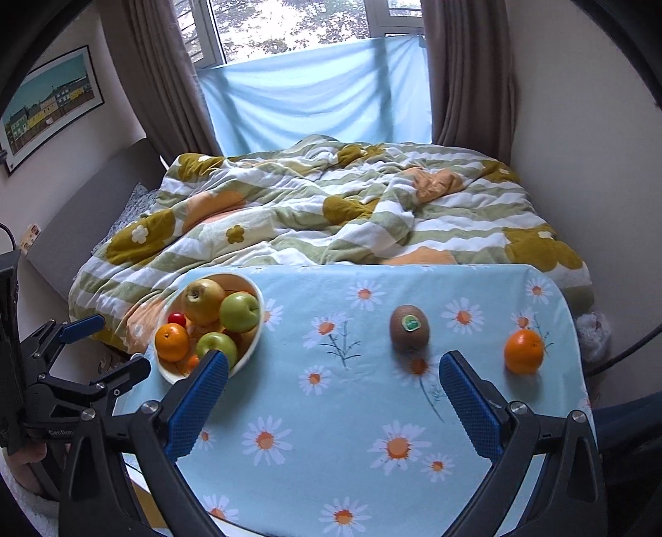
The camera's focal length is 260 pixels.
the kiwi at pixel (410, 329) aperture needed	4.8 cm
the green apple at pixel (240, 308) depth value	30.2 cm
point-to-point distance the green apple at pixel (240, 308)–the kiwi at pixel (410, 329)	20.7 cm
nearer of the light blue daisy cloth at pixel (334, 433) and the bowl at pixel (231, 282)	The light blue daisy cloth
